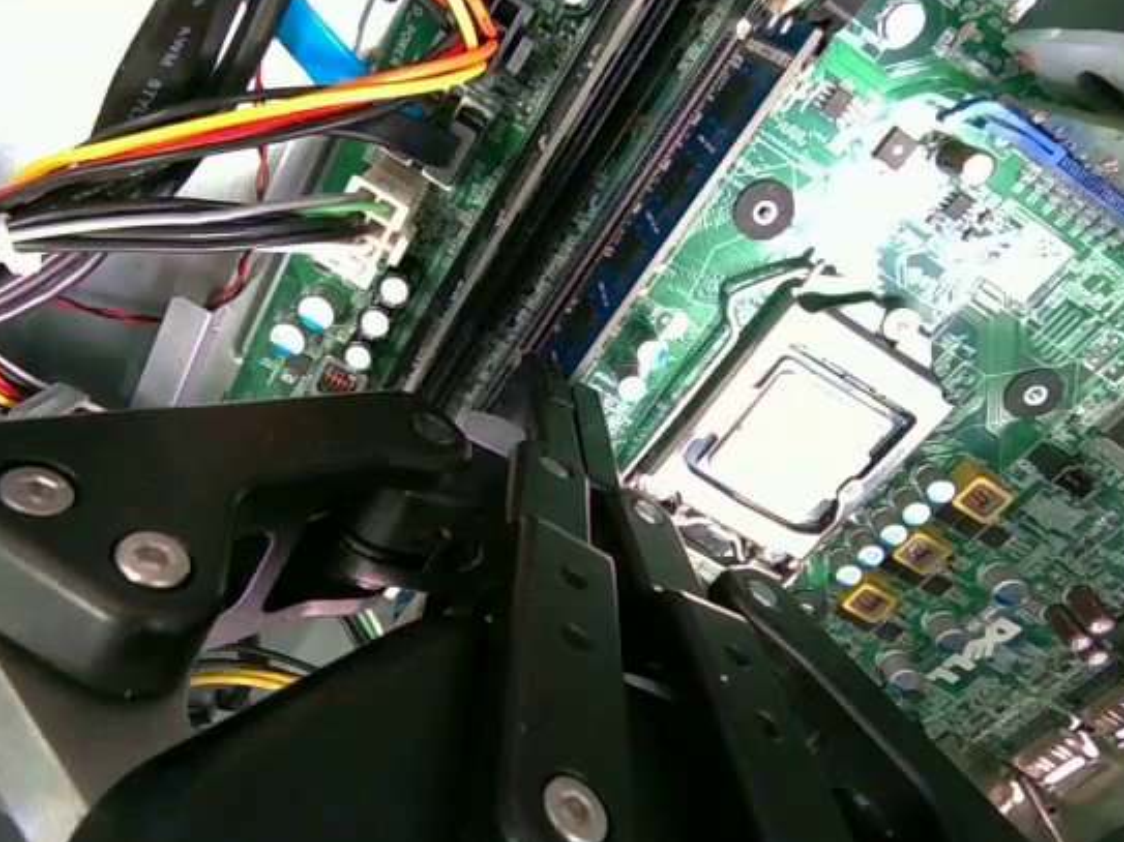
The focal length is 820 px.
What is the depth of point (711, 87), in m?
0.152
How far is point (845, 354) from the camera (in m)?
0.175
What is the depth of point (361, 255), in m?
0.154
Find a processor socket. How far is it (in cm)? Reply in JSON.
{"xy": [812, 412], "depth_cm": 18.2}
